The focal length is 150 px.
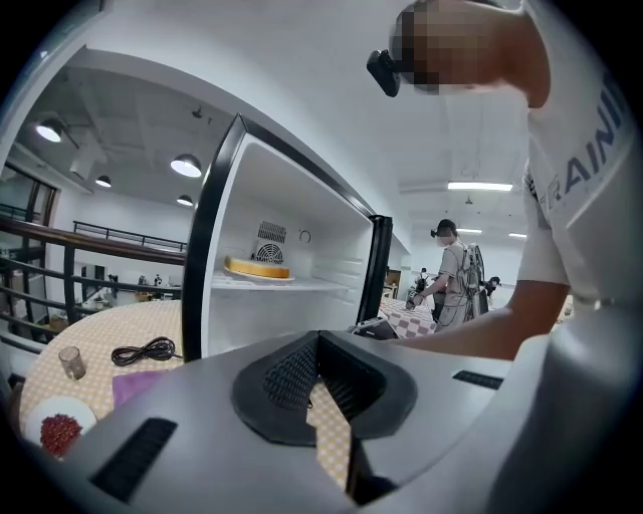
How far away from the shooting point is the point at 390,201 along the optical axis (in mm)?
3156

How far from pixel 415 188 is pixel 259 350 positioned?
4.483 m

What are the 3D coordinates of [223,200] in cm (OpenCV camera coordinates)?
(-10.5, -6.4, 14.6)

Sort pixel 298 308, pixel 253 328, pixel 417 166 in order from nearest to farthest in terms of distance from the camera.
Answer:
pixel 253 328, pixel 298 308, pixel 417 166

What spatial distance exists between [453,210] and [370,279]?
211.04 inches

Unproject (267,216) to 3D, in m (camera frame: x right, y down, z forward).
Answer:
(-0.141, -0.117, 0.403)

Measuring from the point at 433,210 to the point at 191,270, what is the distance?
5628mm

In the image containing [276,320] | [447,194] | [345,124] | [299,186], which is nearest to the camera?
[299,186]

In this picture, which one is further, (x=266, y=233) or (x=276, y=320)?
(x=276, y=320)

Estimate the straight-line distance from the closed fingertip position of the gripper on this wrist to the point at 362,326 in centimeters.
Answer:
23.4

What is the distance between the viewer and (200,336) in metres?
0.137

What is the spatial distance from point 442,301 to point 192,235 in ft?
12.673

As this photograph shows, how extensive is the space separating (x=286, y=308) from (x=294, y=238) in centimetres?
23.7

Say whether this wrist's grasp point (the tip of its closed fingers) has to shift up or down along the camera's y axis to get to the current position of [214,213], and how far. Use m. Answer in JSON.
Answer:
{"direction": "up", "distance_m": 0.101}

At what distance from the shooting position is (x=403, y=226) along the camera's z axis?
417.0cm

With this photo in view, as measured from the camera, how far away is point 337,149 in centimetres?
160.9

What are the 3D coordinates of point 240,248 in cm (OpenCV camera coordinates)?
(-19.8, -2.5, 36.1)

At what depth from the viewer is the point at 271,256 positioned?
0.414 meters

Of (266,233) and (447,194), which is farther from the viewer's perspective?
(447,194)

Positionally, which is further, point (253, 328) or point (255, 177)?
point (253, 328)

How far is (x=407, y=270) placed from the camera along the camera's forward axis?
5411 mm

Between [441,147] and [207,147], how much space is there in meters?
4.551

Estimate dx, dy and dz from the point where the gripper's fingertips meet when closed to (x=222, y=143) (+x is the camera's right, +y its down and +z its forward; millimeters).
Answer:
(-118, -186, 22)

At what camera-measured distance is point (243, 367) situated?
0.059 metres

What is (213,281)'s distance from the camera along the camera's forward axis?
19.3 cm

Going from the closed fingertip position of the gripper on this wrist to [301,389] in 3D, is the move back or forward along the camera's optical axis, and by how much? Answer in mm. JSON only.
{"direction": "back", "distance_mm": 32}

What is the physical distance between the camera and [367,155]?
219.4 centimetres
